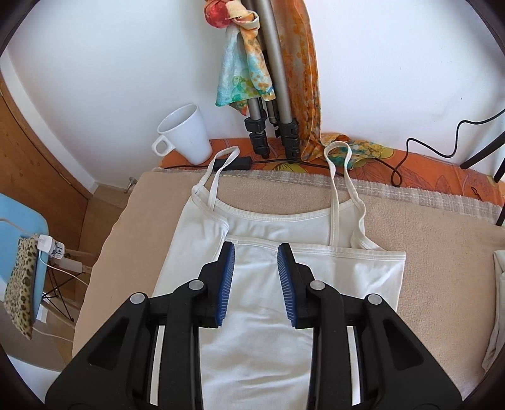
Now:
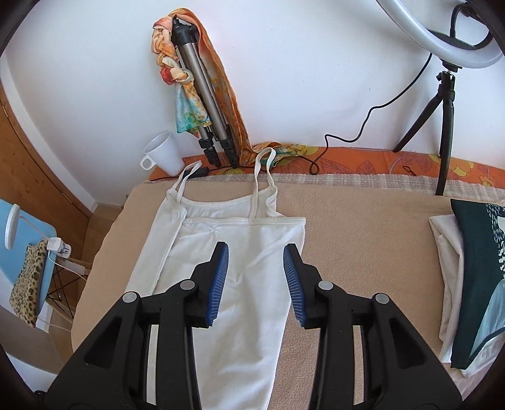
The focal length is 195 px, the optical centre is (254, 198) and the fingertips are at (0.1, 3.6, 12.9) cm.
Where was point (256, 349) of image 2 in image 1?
out of view
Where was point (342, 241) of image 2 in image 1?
[433, 278]
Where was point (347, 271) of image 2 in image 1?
[436, 313]
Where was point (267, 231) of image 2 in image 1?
[363, 271]
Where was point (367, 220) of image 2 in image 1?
[453, 253]
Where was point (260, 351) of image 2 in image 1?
out of view
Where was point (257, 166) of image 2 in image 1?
[331, 166]
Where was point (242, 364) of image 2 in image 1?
out of view
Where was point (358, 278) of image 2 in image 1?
[443, 320]
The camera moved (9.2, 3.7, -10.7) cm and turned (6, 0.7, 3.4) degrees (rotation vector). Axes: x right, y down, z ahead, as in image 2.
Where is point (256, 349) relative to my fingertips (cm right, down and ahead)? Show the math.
Match in image 1: out of view, so can't triangulate
Estimated depth ≈ 16.5 cm
Right of the camera ≈ 0.3 cm
Down from the camera ≈ 16.6 cm
Offset = (right, down, depth) - fingertips = (0.3, 16.6, 16.5) - (0.1, 3.6, 12.9) = (0.2, 13.0, 3.6) cm
Is that point where the fingertips would close? no
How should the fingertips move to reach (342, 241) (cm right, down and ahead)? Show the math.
Match in image 1: (433, 278)
Lens distortion: too large to triangulate
Estimated depth ≈ 23.3 cm
Right of the camera ≈ 11.7 cm
Down from the camera ≈ 5.7 cm
Offset = (right, down, depth) - fingertips = (11.7, 5.7, 23.3) - (0.1, 3.6, 12.9) = (11.6, 2.1, 10.4) cm
Is that point where the fingertips would close? no
